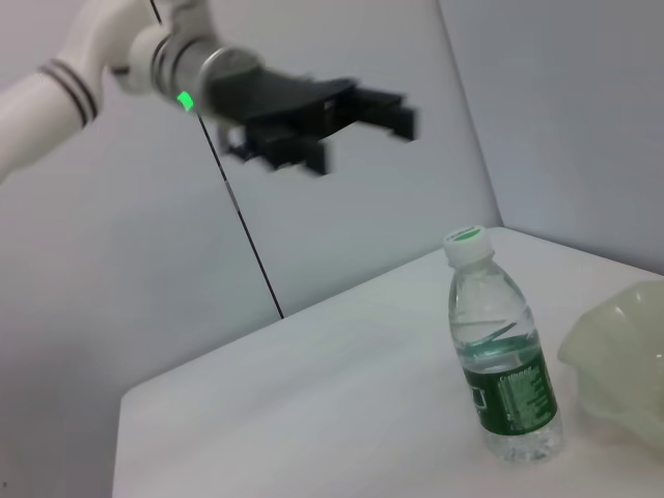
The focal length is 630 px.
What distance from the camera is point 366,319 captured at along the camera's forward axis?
0.81 meters

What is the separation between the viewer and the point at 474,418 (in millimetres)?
546

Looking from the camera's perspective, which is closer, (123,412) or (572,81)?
(572,81)

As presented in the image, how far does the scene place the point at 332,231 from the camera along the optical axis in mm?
917

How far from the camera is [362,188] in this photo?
35.93 inches

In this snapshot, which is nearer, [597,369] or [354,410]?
[597,369]

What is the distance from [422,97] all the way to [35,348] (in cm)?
62.9

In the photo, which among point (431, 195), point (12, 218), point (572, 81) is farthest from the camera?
point (431, 195)

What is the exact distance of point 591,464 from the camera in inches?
17.84

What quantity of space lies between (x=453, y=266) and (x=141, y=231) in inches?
20.59

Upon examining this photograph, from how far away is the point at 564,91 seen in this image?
703 millimetres

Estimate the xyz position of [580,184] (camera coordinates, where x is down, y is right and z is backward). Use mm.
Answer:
(-77, 283, -742)

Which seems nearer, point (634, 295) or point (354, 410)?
point (634, 295)

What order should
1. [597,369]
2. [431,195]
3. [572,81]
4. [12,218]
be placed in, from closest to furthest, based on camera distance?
[597,369], [572,81], [12,218], [431,195]

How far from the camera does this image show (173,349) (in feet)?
2.91

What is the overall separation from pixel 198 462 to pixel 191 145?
1.337 feet

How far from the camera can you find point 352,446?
1.866 feet

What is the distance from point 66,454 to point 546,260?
2.290 ft

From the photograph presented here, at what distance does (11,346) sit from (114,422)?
172mm

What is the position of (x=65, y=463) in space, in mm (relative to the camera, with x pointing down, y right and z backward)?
(296, -379, -882)

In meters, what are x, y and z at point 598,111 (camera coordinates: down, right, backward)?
(-0.146, 0.273, -0.668)

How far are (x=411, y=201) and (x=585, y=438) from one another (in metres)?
0.51

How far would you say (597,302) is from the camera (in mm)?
657
